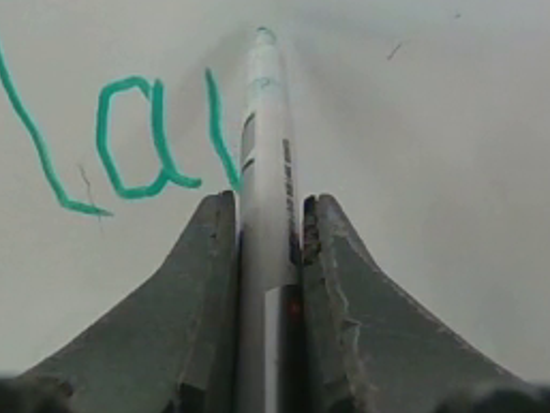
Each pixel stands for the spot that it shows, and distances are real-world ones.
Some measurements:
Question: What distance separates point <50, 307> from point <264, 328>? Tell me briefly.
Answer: I'd say 17.2 centimetres.

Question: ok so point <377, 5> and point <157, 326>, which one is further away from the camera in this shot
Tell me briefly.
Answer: Probably point <377, 5>.

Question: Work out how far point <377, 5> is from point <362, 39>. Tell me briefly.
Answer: Close to 0.9 centimetres.

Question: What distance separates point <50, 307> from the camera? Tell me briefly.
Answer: It's 27.2 centimetres away.

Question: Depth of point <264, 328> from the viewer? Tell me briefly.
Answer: About 11.3 centimetres.

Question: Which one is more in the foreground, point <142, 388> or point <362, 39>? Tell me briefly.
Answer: Should be point <142, 388>.

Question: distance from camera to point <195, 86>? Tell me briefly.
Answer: 22.1 centimetres, roughly.

